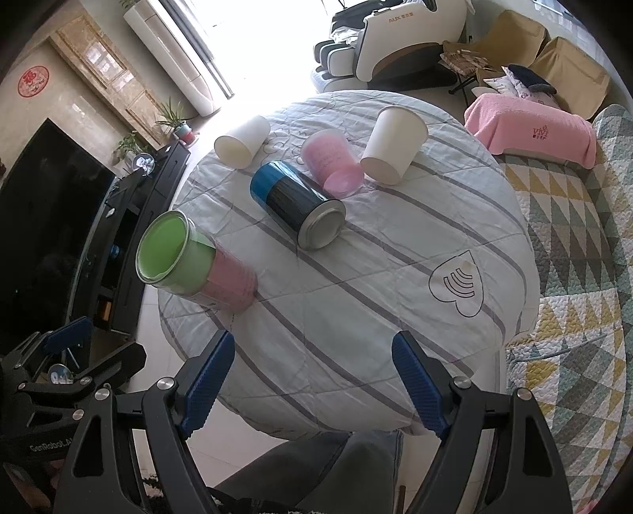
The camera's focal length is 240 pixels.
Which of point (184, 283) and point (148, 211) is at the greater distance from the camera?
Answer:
point (148, 211)
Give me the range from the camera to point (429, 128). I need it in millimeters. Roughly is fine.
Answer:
294
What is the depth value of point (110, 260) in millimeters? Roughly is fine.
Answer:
1202
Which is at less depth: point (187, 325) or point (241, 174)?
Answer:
point (187, 325)
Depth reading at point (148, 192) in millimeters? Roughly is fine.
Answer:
1392
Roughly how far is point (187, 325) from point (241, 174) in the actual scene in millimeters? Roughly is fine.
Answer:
250
